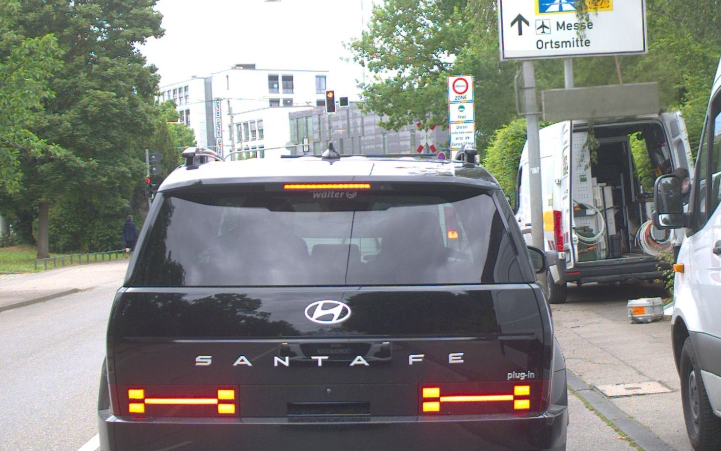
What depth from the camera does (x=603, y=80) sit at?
22.8m

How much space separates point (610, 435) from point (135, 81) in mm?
48761

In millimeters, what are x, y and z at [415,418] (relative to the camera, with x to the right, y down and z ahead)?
(195, 684, 5965)

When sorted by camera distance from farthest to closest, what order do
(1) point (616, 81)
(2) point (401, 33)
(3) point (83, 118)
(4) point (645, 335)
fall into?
(2) point (401, 33), (3) point (83, 118), (1) point (616, 81), (4) point (645, 335)

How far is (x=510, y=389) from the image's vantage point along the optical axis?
6.07m

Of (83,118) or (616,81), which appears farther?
(83,118)

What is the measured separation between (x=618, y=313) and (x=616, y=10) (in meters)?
4.22

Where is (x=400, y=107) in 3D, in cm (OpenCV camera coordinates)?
(153, -455, 6503)

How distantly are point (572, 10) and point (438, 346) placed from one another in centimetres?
1731

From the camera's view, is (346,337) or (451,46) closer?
(346,337)

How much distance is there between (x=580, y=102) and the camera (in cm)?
2281

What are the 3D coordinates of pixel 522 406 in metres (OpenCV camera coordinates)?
(0.58, 0.65, 6.03)

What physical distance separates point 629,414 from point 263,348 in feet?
21.3

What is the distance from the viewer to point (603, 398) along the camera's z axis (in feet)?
43.1

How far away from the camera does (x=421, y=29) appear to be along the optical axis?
64482mm

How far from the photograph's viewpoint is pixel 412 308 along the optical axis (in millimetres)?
6039

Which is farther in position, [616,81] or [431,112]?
[431,112]

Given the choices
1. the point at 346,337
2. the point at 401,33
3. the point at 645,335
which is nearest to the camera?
the point at 346,337

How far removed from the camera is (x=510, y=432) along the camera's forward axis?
240 inches

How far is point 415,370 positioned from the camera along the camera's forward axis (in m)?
5.98

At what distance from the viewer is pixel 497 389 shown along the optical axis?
610cm

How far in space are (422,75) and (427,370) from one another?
56.4m

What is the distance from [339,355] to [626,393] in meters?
7.34
